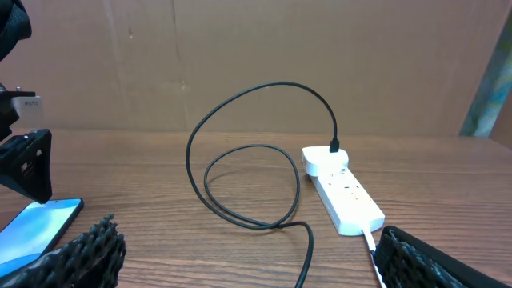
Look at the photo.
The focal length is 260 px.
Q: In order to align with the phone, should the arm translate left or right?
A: Left
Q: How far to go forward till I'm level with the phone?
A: 171 mm
